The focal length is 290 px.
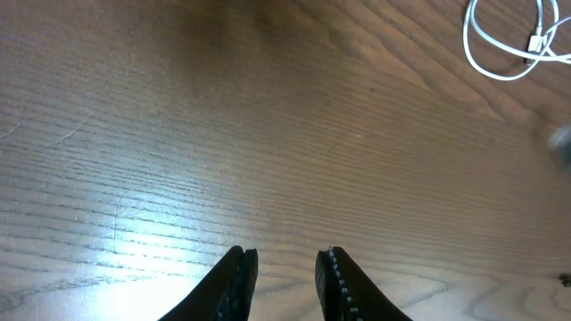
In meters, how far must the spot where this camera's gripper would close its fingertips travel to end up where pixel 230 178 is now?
0.111

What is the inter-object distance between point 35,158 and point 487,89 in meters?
0.346

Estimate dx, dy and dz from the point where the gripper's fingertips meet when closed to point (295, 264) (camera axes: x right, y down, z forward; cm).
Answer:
(0.8, 5.0, 13.9)

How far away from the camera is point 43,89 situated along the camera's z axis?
149 mm

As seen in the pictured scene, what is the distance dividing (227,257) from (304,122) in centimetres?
13.9

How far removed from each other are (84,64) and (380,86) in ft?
0.634

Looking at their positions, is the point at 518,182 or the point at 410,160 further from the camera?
the point at 518,182

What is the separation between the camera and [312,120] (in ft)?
0.686

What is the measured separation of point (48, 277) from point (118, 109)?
0.361 ft

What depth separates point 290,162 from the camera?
21.1 centimetres

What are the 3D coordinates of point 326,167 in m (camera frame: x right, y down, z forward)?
(0.030, 0.005, 0.223)

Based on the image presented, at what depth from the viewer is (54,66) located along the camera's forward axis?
0.487 ft

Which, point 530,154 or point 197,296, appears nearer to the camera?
point 197,296

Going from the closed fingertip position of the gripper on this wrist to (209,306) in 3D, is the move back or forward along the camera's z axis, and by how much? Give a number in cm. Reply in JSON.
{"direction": "back", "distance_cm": 3.6}

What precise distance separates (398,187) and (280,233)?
112 mm

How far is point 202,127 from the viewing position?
0.183 meters

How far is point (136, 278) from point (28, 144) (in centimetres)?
10.2

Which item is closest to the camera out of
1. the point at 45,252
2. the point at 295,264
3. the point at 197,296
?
the point at 197,296

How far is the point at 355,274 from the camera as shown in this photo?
0.073m

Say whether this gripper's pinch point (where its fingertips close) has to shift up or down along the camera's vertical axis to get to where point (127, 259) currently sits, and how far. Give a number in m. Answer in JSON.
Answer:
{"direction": "down", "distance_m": 0.030}

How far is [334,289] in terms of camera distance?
0.248 ft

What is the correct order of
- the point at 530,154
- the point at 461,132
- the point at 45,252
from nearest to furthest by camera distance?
the point at 45,252 → the point at 461,132 → the point at 530,154

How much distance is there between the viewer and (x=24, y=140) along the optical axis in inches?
5.96

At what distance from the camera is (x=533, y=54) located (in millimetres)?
271

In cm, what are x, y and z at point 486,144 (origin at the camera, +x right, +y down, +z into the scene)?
(19.7, -1.6, 28.4)

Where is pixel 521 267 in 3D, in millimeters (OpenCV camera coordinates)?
(296, 134, 363)
